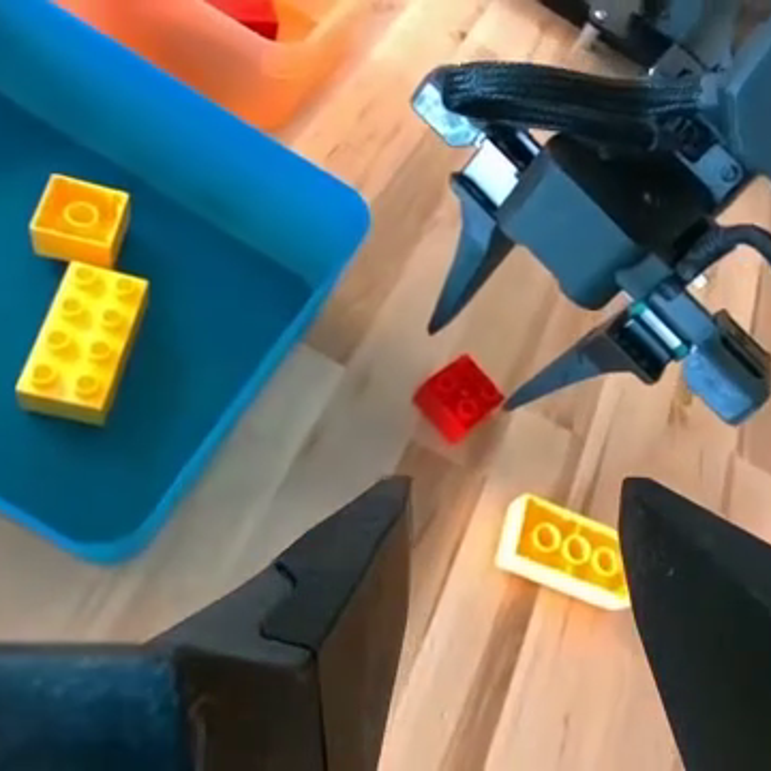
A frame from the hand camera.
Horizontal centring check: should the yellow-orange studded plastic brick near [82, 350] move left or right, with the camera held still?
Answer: Right.
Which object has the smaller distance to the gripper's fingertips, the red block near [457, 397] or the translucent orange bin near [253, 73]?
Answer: The red block.
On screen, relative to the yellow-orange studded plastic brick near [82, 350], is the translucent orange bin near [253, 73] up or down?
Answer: Up.
